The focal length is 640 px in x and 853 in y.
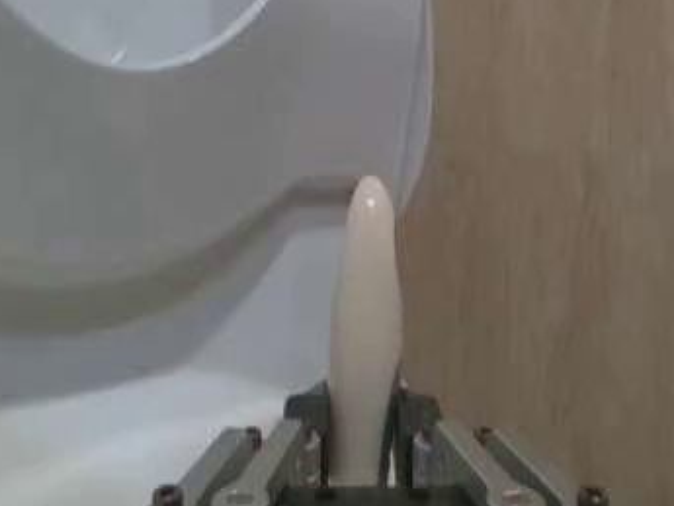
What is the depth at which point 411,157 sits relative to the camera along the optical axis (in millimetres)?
382

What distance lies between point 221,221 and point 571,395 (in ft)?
1.283

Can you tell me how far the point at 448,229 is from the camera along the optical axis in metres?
0.667

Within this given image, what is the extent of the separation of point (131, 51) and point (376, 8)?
12.7 centimetres

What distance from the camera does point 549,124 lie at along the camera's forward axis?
59.0 centimetres

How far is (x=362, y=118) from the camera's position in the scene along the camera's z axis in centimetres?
34.7

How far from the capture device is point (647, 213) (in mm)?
529

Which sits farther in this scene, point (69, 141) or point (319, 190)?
point (319, 190)

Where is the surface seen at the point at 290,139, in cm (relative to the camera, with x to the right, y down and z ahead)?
(-2.5, -4.2, 31.7)

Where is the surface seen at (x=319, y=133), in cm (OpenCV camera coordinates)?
(-1.1, -4.6, 32.9)

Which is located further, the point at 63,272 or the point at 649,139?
the point at 649,139

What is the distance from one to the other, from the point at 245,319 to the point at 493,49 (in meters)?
0.399

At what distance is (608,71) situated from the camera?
552 mm

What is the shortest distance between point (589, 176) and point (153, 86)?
1.409ft

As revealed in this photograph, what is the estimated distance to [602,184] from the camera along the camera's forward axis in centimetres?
55.5

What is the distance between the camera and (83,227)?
0.852ft
